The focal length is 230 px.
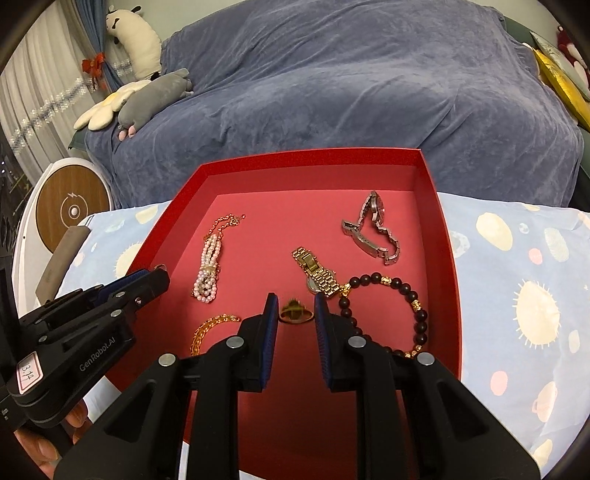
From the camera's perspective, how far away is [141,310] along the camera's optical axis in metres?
0.169

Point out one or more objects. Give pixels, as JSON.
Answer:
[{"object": "gold ring", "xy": [295, 311]}]

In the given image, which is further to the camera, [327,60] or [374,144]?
[327,60]

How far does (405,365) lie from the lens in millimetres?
68

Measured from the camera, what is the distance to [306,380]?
126 millimetres

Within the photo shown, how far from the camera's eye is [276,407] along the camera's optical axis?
0.383 feet

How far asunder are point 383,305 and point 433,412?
4.22 inches

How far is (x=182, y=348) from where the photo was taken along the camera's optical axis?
15.5 cm

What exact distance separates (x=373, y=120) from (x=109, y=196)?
1214mm

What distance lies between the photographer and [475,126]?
0.417 m

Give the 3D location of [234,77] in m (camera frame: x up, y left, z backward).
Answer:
(0.739, 0.275, -0.814)

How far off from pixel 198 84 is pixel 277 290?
1.273 metres

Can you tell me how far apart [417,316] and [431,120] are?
22.22 inches

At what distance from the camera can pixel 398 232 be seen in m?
0.179

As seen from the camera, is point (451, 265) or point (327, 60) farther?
point (327, 60)

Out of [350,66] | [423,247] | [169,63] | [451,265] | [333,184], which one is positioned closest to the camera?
[451,265]

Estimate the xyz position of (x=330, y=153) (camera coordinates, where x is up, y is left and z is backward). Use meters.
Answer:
(0.080, -0.033, -0.199)

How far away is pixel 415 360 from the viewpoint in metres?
0.064
